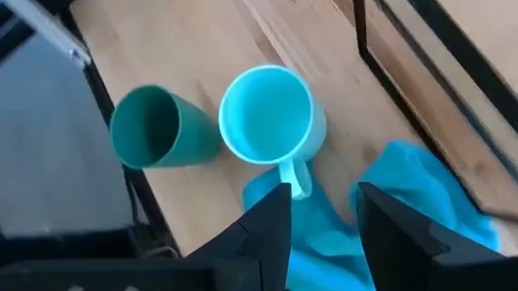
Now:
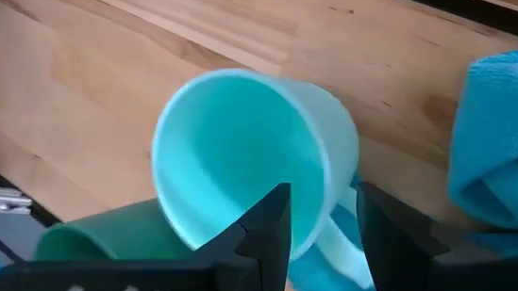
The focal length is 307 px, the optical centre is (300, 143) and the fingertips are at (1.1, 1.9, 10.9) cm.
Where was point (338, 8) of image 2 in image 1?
[354, 76]
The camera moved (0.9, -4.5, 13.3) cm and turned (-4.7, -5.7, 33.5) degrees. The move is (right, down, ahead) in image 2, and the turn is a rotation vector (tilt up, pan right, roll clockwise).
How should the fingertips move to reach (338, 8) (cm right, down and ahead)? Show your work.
In image 1: (354, 76)
Lens distortion: small
Corrected for the turn = (354, 76) rotated by (4.7, 5.7, -33.5) degrees = (330, 21)
Parallax in y = 21 - 8 = 13 px
Pixels from centre = 21 - 143 = -122 px
Depth = (focal length · move down - pixels from centre · move ahead) / parallax = (307 · (-4.5) - (-122) · 13.3) / 13 = (-1381.5 - (-1622.6)) / 13 = 241.1 / 13 = 18.5 cm
Right of the camera = (x - centre x) · depth / focal length = (338 - 300) · 18.5 / 307 = 2.3 cm
Down from the camera = (y - centre y) · depth / focal length = (8 - 143) · 18.5 / 307 = -8.1 cm
Offset = (right, down, depth) - fingertips = (2.3, -8.1, 18.5) - (1.1, 1.9, 10.9) = (1.2, -10.0, 7.6) cm
Would the fingertips close on that exact spot? no
